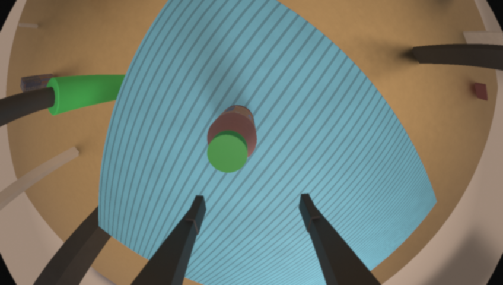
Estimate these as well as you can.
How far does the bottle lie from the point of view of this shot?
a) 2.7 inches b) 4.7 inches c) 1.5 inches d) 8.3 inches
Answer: b
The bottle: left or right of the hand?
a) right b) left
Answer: b
